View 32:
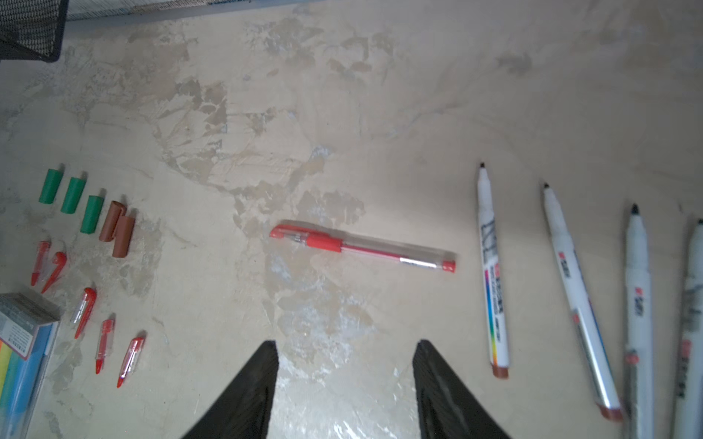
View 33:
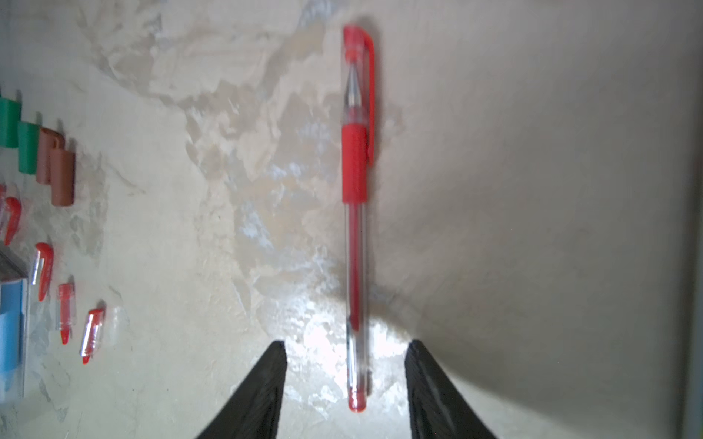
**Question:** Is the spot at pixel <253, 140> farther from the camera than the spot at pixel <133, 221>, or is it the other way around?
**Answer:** spot at pixel <133, 221>

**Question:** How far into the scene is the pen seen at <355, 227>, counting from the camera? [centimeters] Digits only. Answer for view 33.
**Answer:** 11.1

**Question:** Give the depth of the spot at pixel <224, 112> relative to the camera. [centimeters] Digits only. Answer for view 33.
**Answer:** 13.6

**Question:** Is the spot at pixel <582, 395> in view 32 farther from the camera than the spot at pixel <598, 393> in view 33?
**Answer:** Yes.

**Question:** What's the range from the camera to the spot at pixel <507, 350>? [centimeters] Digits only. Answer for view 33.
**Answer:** 9.5

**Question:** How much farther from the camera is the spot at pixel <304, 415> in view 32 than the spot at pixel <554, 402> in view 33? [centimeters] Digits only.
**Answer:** 11.0

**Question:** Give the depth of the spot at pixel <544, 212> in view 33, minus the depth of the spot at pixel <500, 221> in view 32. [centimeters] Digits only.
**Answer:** -9.4

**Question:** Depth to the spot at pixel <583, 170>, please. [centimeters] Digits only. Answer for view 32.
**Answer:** 17.2

